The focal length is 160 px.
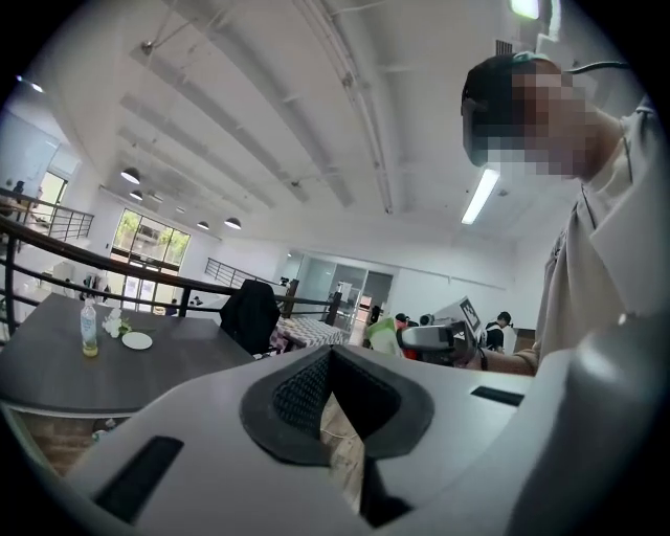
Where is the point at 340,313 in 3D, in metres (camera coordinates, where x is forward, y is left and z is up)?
(4.940, -0.272, -1.454)

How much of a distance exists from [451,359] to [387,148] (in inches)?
94.76

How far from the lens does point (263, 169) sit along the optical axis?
3.287 m

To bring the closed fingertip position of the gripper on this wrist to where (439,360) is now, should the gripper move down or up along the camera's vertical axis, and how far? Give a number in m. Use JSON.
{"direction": "down", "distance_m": 0.089}

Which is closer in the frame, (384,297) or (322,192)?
(322,192)

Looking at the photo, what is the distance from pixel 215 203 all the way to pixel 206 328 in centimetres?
608.3

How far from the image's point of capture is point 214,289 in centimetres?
115.5

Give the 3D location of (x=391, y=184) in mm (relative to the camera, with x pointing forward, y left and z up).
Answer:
(2439, -1005, 1428)

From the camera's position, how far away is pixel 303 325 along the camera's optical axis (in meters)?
1.919

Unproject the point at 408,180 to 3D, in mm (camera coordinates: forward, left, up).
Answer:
(2383, -1323, 1515)

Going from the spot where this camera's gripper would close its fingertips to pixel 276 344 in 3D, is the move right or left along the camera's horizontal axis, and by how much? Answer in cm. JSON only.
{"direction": "left", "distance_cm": 58.3}

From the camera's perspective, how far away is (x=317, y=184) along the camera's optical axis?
3.556 meters

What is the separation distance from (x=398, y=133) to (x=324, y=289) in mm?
4656

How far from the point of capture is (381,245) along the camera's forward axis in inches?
133.26

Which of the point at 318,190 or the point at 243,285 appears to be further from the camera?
the point at 318,190

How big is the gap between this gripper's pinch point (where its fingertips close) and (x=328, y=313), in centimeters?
330.5

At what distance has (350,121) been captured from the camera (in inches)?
70.03

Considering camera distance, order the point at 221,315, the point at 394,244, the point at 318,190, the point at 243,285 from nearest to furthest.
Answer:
the point at 221,315, the point at 243,285, the point at 394,244, the point at 318,190

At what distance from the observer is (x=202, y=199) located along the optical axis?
471.4 centimetres

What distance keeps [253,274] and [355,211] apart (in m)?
3.755

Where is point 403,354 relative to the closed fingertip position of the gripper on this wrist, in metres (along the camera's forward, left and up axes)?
(0.060, -0.079, -0.052)

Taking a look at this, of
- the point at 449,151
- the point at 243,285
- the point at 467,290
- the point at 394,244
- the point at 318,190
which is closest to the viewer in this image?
the point at 243,285

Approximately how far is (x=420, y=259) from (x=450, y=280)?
2.338 ft

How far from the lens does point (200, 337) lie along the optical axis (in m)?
0.758

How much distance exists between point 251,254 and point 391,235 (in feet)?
14.806

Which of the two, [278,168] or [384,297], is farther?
[384,297]

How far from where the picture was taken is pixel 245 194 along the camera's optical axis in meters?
4.321
